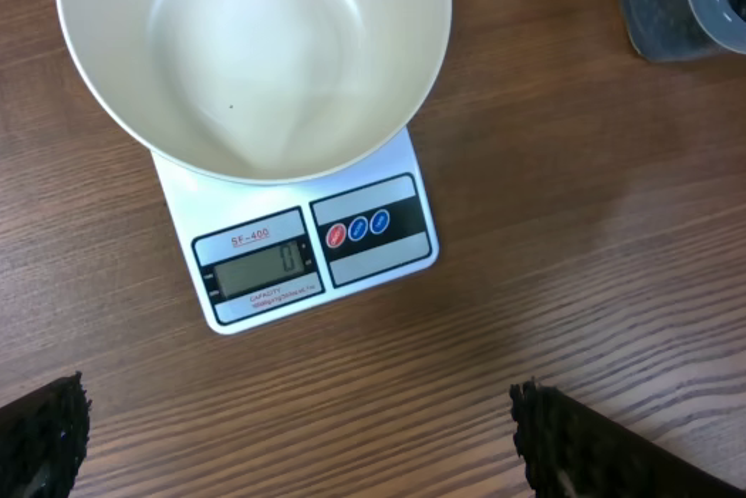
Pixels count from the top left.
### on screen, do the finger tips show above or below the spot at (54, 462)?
above

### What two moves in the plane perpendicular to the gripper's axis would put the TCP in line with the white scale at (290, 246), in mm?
left: 13 mm; down: 52 mm

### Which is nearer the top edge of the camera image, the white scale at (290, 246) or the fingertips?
the white scale at (290, 246)

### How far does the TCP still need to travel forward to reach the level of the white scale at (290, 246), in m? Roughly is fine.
about 0.18 m

